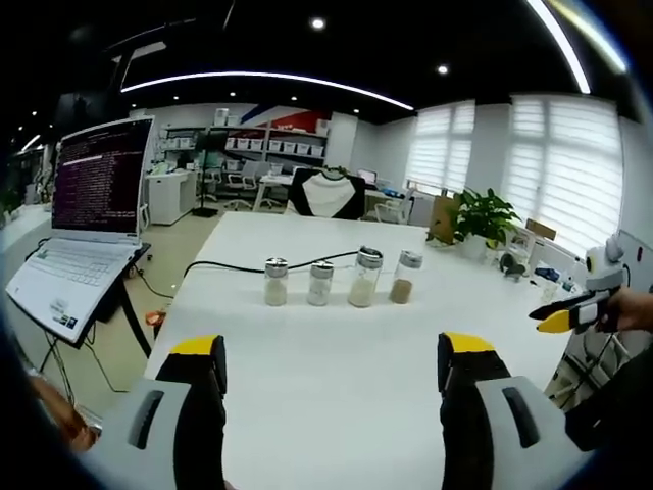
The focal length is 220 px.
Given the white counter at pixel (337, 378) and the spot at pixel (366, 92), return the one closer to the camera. white counter at pixel (337, 378)
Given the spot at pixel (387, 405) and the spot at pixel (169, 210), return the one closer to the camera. spot at pixel (387, 405)
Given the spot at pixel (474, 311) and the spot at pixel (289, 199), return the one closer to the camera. spot at pixel (474, 311)
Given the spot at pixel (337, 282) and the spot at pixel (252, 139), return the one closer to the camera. spot at pixel (337, 282)
